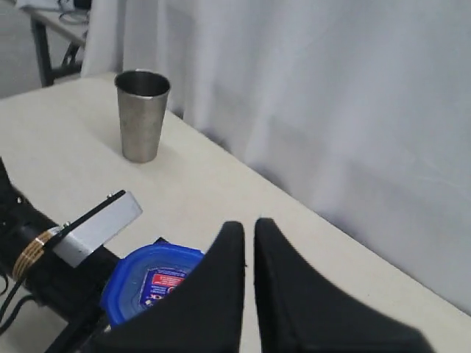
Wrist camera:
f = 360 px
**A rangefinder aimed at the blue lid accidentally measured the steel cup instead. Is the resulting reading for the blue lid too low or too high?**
too high

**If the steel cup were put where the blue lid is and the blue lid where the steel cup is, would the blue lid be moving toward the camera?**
no

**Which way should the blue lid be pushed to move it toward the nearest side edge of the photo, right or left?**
left

